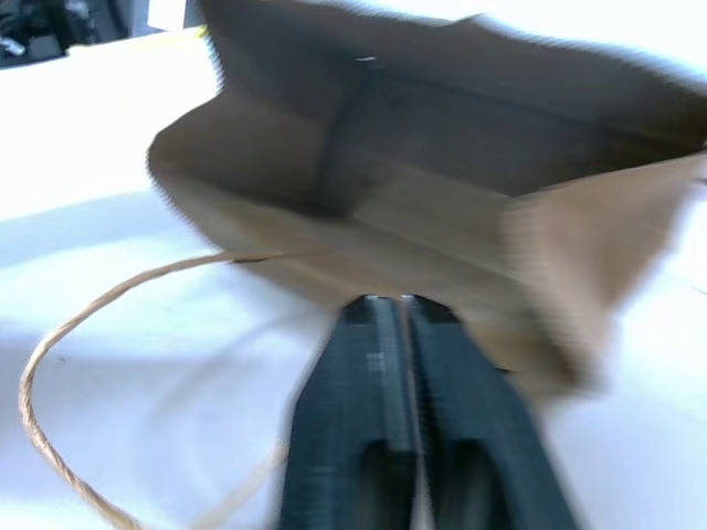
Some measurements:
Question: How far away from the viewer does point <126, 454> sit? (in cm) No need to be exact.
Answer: Approx. 16 centimeters.

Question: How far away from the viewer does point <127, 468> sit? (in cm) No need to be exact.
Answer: Approx. 16 centimeters.

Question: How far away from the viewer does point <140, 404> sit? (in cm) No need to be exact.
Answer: Approx. 18 centimeters.

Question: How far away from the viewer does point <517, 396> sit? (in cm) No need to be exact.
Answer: Approx. 6 centimeters.

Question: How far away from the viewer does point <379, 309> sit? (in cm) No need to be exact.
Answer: Approx. 8 centimeters.

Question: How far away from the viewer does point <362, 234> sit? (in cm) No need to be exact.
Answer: Approx. 24 centimeters.

